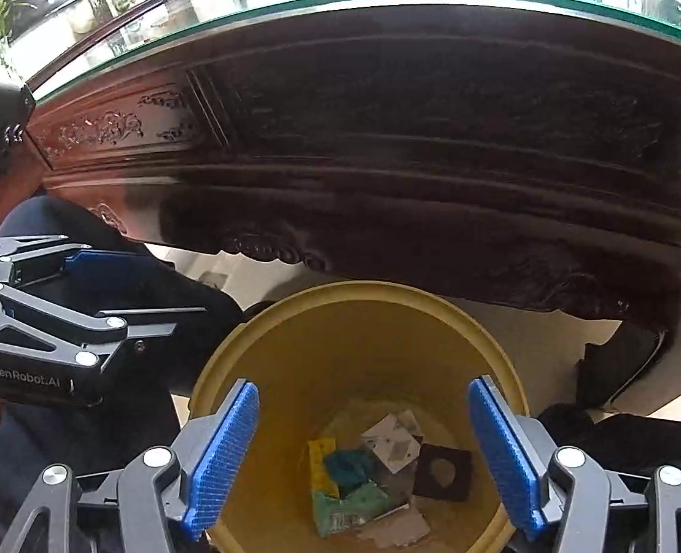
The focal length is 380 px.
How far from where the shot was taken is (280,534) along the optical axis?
31.4 cm

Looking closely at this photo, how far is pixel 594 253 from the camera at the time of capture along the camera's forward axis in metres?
0.241

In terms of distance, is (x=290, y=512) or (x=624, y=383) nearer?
(x=624, y=383)

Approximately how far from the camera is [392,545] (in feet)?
1.261

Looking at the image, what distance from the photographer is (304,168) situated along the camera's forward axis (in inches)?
12.00

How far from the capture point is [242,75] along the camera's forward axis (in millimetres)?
246

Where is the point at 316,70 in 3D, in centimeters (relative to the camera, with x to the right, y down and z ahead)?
(-1.7, -13.8, 22.5)

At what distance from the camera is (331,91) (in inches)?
9.40

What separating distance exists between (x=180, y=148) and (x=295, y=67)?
0.571ft

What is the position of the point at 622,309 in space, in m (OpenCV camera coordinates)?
(0.239, 0.026, 0.254)

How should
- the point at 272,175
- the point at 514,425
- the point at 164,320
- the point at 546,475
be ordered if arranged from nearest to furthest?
1. the point at 546,475
2. the point at 514,425
3. the point at 164,320
4. the point at 272,175

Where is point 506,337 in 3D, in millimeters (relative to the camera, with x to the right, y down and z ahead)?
(268, 98, 562)

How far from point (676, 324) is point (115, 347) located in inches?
15.59

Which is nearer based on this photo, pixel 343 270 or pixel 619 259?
pixel 619 259

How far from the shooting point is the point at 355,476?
43.6 centimetres

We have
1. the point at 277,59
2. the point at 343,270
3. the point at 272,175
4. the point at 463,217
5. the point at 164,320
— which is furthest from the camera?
the point at 343,270

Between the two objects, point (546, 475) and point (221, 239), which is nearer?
point (546, 475)

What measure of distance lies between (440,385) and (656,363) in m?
0.247

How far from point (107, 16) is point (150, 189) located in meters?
2.307

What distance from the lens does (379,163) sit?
27.8 cm

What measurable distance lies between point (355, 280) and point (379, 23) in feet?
0.798

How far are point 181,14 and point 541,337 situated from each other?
666 mm

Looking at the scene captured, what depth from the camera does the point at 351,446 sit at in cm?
46.6
